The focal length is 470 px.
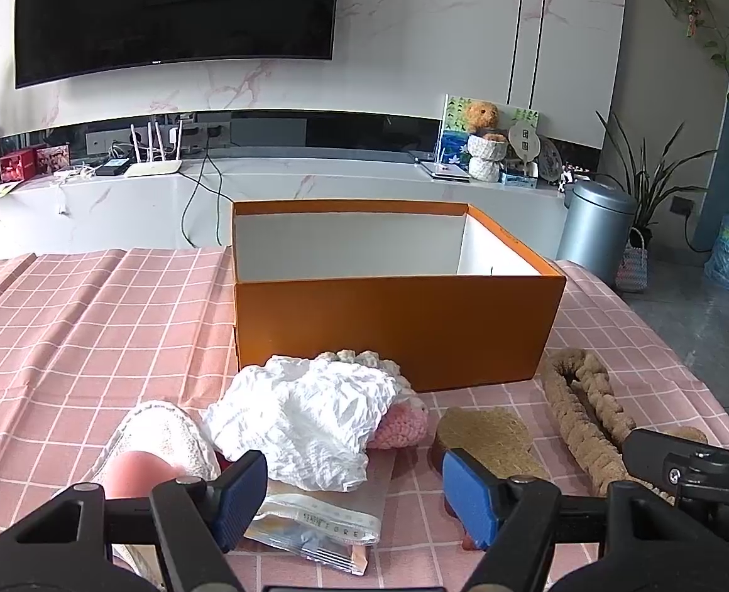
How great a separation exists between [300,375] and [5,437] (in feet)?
0.89

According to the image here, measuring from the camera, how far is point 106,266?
599 millimetres

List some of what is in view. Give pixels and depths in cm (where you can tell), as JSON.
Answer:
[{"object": "desk", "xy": [7, 355], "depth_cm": 40.7}, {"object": "flat clear packet", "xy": [315, 518]}, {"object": "white lacy pouch", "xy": [164, 440], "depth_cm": 29.1}, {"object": "crumpled white cloth", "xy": [312, 421], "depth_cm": 29.0}, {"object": "orange box", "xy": [396, 330], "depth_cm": 38.6}]

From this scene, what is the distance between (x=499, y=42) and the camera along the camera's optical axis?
155.0 cm

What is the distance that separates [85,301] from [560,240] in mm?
1654

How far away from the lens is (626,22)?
151.8 centimetres

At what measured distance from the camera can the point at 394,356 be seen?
1.309 feet

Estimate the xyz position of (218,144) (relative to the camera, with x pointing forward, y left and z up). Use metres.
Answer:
(1.625, 0.534, 0.572)

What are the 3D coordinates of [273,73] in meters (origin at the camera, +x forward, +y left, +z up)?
(1.540, 0.321, 0.812)

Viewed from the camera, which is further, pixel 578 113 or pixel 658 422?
pixel 578 113

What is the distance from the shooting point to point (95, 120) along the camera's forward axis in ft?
4.95

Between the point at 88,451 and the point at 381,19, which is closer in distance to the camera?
the point at 88,451

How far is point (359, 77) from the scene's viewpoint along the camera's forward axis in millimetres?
1585

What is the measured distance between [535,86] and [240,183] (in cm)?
118.5

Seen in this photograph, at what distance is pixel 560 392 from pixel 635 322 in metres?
0.32

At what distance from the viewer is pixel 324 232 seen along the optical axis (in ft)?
1.80

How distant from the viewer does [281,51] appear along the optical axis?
141.7cm

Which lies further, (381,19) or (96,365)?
(381,19)
